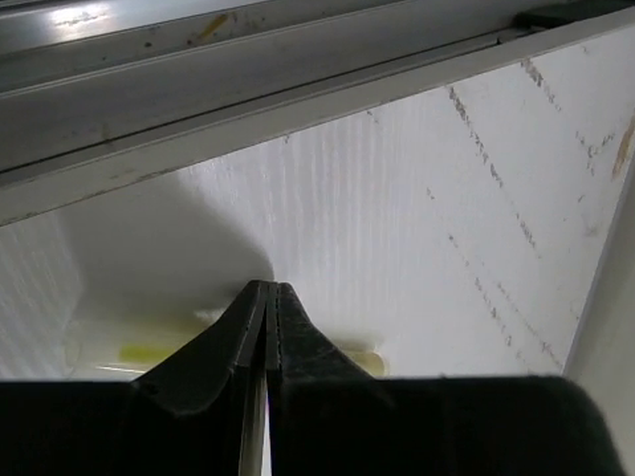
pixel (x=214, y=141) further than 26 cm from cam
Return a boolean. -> False
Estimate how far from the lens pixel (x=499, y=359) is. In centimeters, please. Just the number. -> 27.4
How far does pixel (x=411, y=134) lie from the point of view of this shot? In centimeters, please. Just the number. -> 16.0
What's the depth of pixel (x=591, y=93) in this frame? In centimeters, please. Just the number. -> 20.9
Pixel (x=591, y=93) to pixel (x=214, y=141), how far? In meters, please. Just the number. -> 0.160
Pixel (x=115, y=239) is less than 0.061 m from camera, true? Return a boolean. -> False
